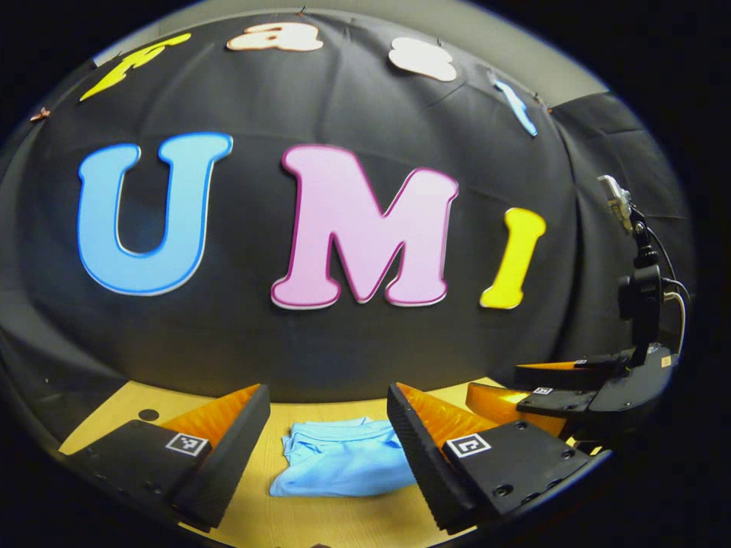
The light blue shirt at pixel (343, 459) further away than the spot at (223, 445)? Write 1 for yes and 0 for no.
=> 1
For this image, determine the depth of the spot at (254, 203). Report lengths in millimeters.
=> About 334 millimeters.
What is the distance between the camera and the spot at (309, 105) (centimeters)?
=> About 33.6 centimeters.
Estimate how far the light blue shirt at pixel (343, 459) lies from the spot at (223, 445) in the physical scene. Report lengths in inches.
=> About 16.5 inches.
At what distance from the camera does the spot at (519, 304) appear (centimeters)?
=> About 60.4 centimeters.
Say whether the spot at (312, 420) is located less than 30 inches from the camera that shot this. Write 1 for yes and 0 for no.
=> 1
